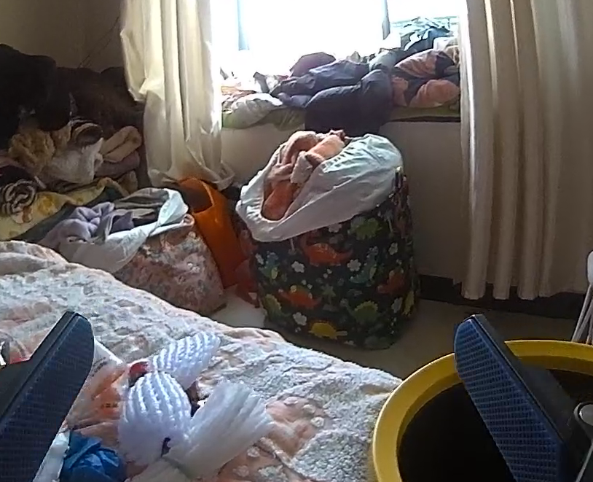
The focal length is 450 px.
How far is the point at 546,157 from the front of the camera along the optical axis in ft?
3.716

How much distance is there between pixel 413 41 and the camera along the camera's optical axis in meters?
1.520

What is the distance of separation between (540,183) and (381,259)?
0.523 m

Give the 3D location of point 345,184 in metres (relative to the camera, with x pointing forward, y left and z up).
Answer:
(1.181, -0.131, 0.150)

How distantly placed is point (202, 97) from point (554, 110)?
134.6cm

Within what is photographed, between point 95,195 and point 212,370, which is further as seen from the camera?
point 95,195

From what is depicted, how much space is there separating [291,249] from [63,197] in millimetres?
1020

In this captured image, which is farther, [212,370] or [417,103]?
[417,103]

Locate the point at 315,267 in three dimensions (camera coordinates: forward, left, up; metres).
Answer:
(1.264, -0.053, -0.076)

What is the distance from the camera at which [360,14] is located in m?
2.143

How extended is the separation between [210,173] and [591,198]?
1.466 m

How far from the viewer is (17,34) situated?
6.673 feet

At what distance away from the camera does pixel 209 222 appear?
1.705 meters

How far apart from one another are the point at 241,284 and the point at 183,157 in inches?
23.04

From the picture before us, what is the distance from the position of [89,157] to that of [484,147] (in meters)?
1.482

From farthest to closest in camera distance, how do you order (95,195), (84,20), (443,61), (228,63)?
(84,20)
(228,63)
(95,195)
(443,61)

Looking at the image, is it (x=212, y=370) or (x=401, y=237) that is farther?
(x=401, y=237)

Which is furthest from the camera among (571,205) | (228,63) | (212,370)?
(228,63)

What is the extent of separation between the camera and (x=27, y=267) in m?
0.687

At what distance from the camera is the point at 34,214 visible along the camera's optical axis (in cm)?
154.7

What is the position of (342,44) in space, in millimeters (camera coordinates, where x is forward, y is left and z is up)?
(2229, -254, 1049)

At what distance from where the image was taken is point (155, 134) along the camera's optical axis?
1.875 metres

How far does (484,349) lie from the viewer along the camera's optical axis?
0.325ft
